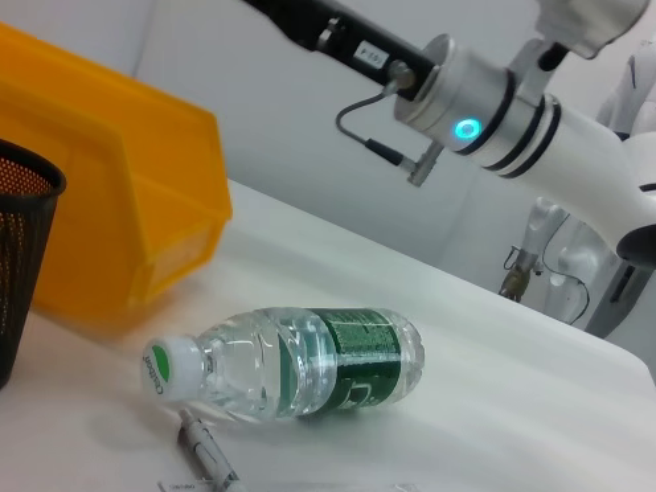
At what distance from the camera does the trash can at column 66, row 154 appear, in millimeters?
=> ~430 millimeters.
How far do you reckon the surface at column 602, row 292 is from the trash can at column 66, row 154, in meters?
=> ~1.860 meters.
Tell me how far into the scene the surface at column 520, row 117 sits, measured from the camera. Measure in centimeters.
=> ~53.5 centimeters.
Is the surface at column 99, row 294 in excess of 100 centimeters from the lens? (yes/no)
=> No.
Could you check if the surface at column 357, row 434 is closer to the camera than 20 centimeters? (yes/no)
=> No.
